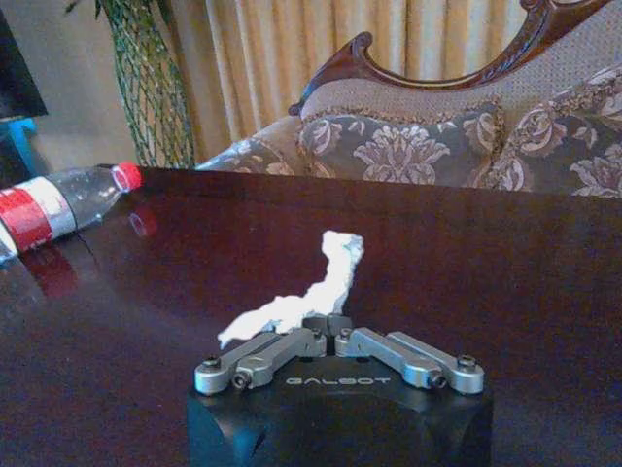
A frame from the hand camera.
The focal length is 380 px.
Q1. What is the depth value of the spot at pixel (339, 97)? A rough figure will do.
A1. About 150 cm from the camera.

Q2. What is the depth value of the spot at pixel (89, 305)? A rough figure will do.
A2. About 30 cm from the camera.

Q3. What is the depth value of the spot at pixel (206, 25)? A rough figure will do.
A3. About 221 cm from the camera.

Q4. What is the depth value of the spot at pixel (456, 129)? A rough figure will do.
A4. About 124 cm from the camera.

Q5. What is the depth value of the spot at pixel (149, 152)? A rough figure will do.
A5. About 198 cm from the camera.

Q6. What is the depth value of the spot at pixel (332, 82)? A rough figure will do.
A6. About 155 cm from the camera.

